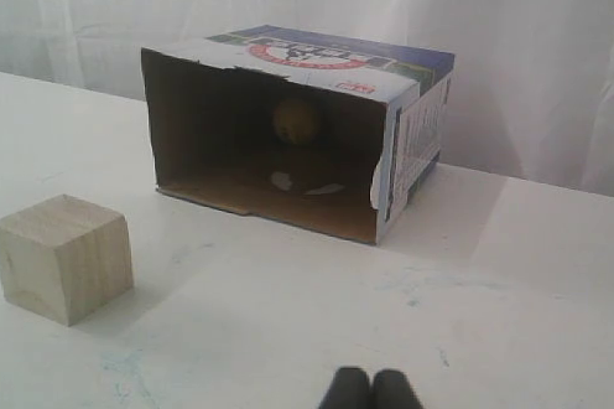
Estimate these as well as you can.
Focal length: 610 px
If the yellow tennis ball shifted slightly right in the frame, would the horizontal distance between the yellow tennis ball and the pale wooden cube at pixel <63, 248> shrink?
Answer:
no
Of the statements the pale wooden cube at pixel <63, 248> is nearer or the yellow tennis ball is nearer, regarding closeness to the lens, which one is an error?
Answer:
the yellow tennis ball is nearer
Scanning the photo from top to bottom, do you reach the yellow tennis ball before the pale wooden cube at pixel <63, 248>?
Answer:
yes
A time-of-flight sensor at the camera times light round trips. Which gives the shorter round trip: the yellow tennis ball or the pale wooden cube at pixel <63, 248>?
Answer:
the pale wooden cube
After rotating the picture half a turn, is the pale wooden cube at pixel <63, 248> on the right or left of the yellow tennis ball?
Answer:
right
